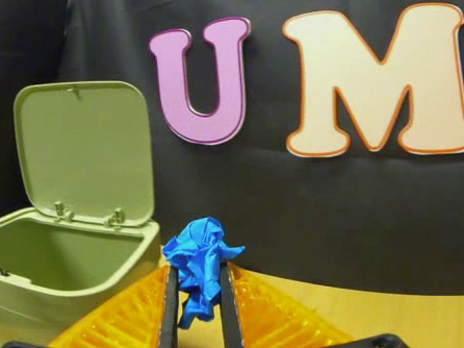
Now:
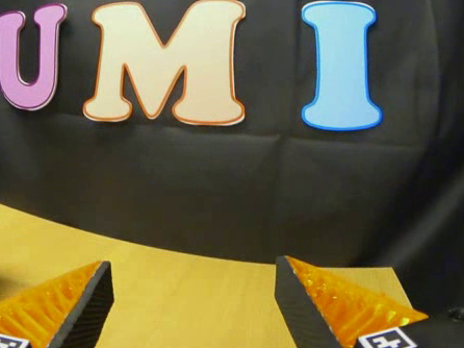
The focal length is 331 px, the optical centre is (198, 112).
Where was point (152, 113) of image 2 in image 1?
[375, 144]
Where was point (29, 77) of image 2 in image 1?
[205, 106]
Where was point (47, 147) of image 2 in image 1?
[229, 190]
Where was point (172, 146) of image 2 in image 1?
[395, 181]
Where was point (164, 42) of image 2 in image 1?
[380, 57]
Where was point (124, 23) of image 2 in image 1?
[325, 36]
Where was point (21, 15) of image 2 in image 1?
[185, 33]
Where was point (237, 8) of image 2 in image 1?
[454, 13]
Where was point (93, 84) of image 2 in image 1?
[296, 113]
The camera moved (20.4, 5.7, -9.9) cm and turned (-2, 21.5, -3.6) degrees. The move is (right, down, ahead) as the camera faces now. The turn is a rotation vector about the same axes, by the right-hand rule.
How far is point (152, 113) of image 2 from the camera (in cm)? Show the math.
In image 1: (375, 144)
Lens distortion: too large to triangulate
Depth ≈ 72.6 cm
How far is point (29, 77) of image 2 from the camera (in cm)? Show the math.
In image 1: (205, 106)
Lens distortion: too large to triangulate
Depth ≈ 80.0 cm
